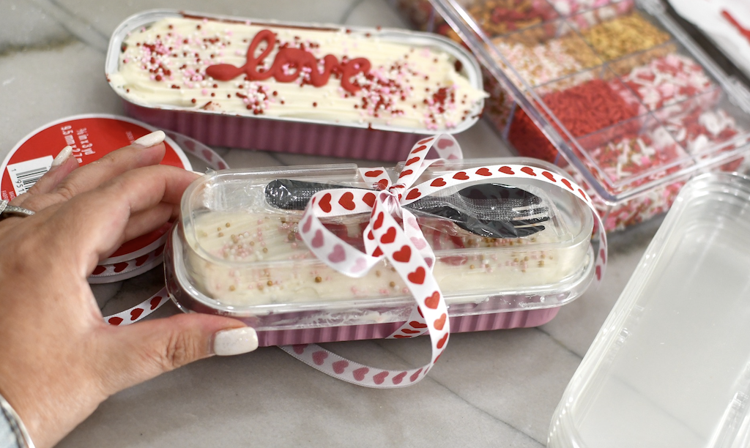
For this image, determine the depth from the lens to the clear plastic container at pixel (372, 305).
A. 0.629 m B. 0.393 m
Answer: B.
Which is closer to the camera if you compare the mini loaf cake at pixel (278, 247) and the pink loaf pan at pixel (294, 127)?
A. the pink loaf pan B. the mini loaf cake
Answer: B.
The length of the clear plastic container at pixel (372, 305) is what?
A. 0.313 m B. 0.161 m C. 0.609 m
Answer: B.
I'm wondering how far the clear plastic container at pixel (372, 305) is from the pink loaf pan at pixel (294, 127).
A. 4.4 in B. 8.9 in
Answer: A.
